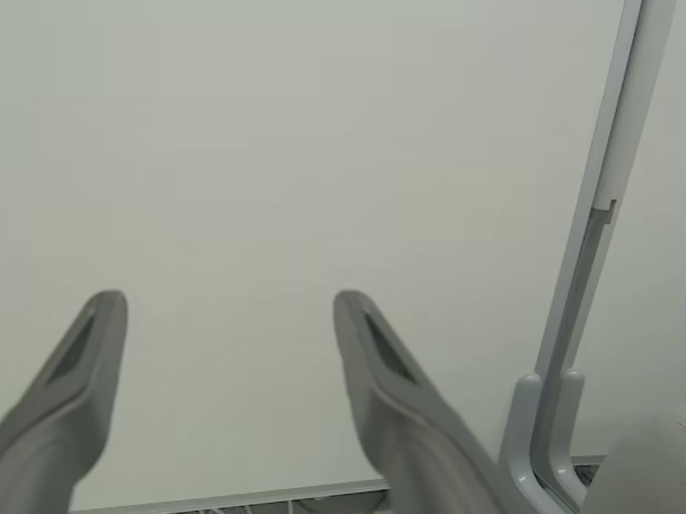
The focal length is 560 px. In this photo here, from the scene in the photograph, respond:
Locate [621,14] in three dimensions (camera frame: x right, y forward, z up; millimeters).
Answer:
(336, 737, 297)

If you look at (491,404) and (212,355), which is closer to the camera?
(212,355)

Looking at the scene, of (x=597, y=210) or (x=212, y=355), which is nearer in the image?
(x=212, y=355)

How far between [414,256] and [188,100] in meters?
0.341

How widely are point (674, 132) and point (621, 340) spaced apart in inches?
12.38

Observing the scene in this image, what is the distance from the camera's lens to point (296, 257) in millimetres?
672

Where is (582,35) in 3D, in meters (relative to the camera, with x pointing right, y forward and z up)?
(0.286, 0.726, 0.269)

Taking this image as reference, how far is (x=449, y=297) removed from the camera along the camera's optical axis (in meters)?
0.773

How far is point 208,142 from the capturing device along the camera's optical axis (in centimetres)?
59.2

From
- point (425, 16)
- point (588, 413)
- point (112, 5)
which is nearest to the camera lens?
point (112, 5)

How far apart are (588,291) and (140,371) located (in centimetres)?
64.0

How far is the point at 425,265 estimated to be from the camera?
2.439ft

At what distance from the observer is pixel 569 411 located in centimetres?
92.5

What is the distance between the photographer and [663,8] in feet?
2.482

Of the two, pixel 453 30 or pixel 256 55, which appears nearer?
pixel 256 55

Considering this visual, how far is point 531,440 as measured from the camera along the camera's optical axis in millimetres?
939

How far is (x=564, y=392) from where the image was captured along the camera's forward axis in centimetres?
90.8

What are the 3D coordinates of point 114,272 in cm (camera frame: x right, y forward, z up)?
(-25.7, 59.4, -1.7)

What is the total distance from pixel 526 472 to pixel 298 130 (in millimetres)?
636

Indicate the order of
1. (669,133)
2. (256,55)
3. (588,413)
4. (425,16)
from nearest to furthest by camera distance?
1. (256,55)
2. (425,16)
3. (669,133)
4. (588,413)

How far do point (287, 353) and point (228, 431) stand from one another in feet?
0.432

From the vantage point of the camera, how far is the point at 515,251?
790 millimetres

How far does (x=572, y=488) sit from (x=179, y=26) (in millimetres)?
864
